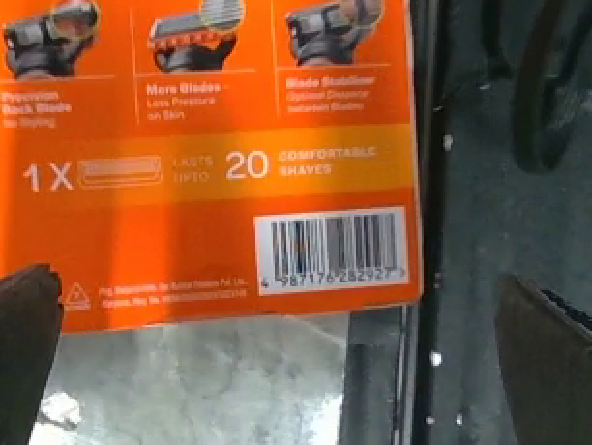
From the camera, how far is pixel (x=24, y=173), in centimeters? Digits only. 16.7
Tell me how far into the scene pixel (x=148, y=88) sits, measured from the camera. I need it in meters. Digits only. 0.168
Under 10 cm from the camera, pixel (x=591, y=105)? No
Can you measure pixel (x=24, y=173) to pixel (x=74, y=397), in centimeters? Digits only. 6.3
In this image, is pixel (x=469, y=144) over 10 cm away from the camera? Yes
